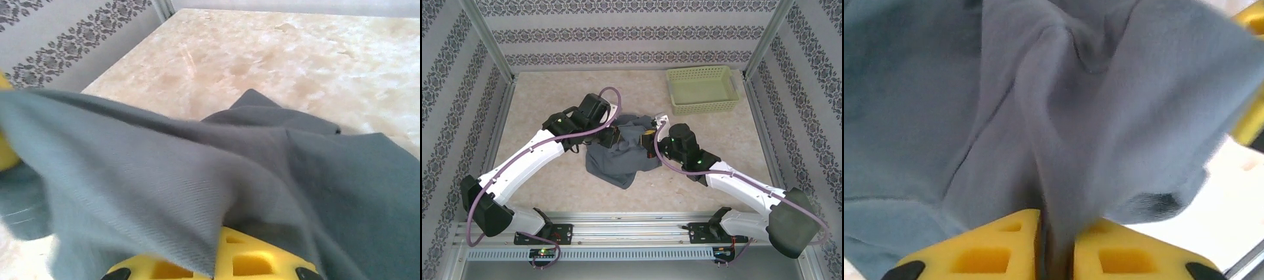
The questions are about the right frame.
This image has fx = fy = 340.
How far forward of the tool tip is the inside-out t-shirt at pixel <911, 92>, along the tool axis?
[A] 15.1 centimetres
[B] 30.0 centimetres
[A] 15.1 centimetres
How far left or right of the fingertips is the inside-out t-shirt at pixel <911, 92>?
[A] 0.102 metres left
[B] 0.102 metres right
[A] 0.102 metres left
